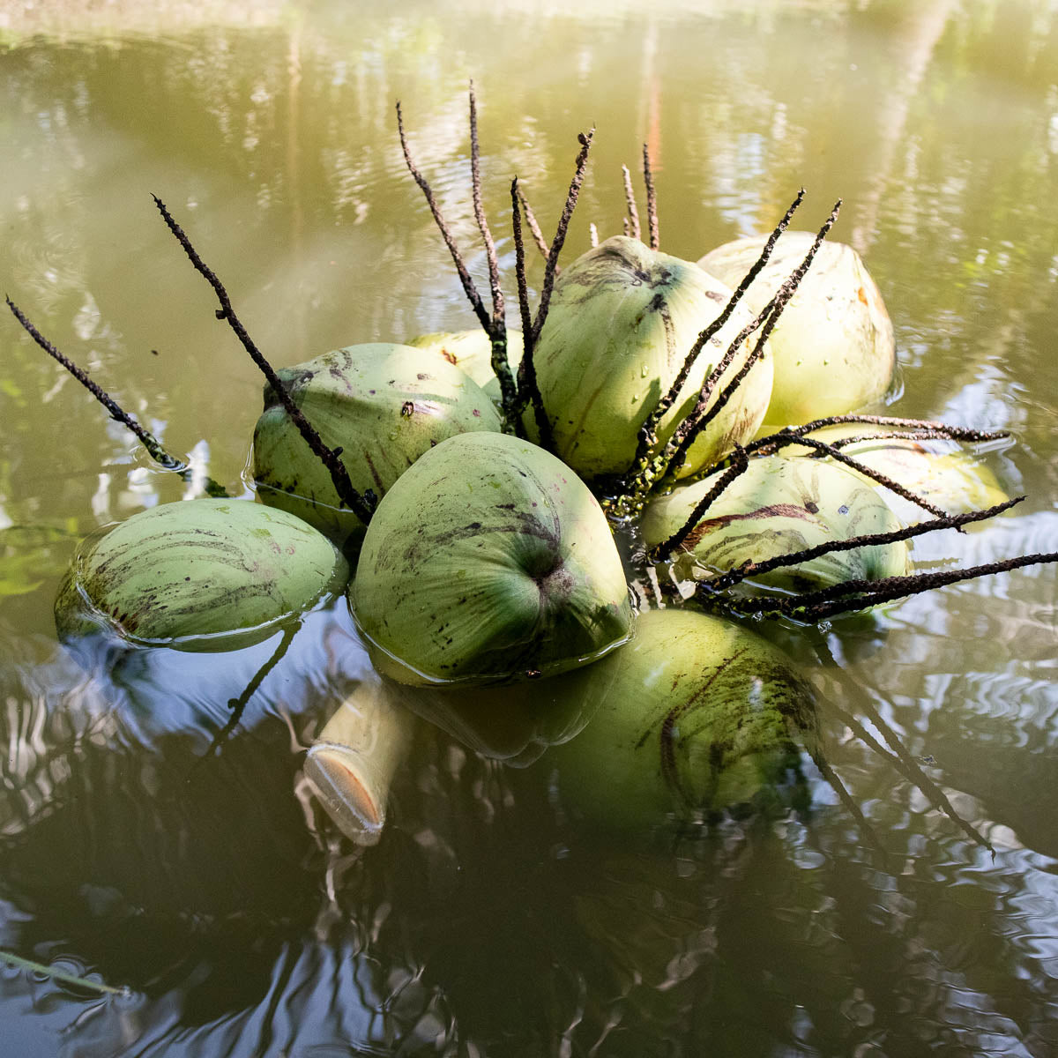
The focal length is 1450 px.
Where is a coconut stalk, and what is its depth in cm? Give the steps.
Location: (457, 259)
Edge pixels: (397, 104), (514, 428)
Apparent size = √((514 - 397)² + (428 - 104)²) = 344 px
Real size ≈ 26.5 cm
Distance = focal length · real size / apparent size = 1450 · 26.5 / 344 = 111.7 cm
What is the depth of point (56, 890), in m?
0.884
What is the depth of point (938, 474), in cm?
119.8
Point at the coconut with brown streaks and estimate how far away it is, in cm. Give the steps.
Location: (488, 568)
Edge pixels: (351, 585), (618, 555)
Apparent size = √((618 - 351)² + (585 - 555)²) = 269 px
Real size ≈ 17.5 cm
Distance = focal length · real size / apparent size = 1450 · 17.5 / 269 = 94.3 cm
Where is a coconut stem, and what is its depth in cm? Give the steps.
Location: (853, 544)
Edge pixels: (704, 582), (1022, 499)
Apparent size = √((1022 - 704)² + (582 - 499)²) = 329 px
Real size ≈ 21.9 cm
Distance = focal length · real size / apparent size = 1450 · 21.9 / 329 = 96.5 cm
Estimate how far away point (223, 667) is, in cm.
101.4
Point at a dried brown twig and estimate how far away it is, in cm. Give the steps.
Location: (274, 379)
Edge pixels: (153, 197), (366, 522)
Apparent size = √((366 - 153)² + (522 - 197)²) = 389 px
Real size ≈ 27.5 cm
Distance = focal length · real size / apparent size = 1450 · 27.5 / 389 = 102.5 cm
